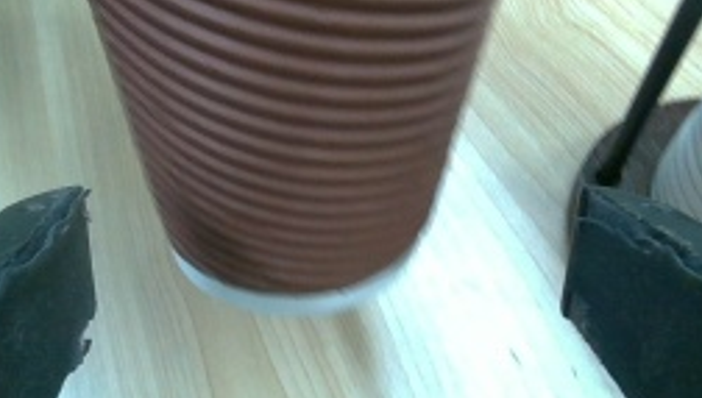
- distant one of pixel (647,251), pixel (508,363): pixel (508,363)
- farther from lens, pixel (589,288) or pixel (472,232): pixel (472,232)
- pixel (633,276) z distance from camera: 87mm
